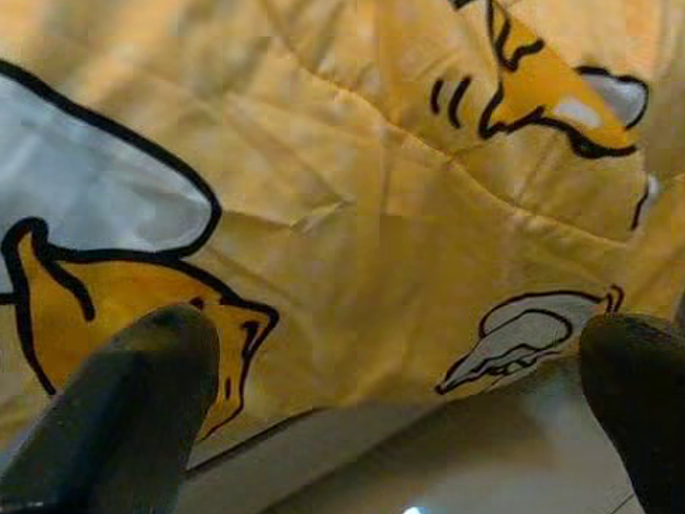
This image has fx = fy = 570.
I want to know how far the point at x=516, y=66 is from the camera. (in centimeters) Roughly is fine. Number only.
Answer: 34
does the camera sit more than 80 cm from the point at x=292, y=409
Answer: no
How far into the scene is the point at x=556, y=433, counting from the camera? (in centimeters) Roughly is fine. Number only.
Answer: 81
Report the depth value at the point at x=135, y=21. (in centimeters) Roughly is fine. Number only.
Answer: 24
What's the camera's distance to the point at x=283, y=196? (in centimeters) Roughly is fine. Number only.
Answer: 30
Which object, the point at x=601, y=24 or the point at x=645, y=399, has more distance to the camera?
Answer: point at x=601, y=24
